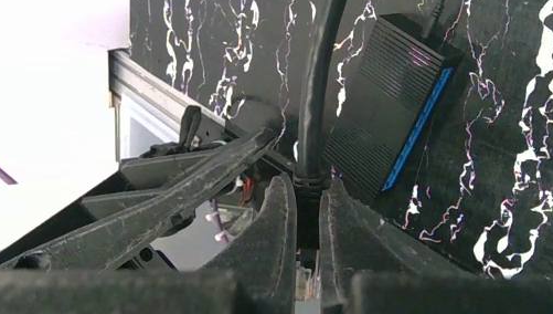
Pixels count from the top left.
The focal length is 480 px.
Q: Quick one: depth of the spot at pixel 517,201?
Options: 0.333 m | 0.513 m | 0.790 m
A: 0.333 m
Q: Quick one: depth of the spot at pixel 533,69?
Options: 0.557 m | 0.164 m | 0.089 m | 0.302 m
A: 0.302 m
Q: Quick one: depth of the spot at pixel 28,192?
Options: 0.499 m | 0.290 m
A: 0.499 m
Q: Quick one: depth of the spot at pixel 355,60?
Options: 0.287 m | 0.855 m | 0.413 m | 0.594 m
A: 0.413 m
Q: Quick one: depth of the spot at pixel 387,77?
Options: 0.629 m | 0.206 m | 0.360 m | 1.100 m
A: 0.360 m
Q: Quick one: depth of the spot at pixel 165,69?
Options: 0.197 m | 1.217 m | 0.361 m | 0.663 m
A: 0.663 m
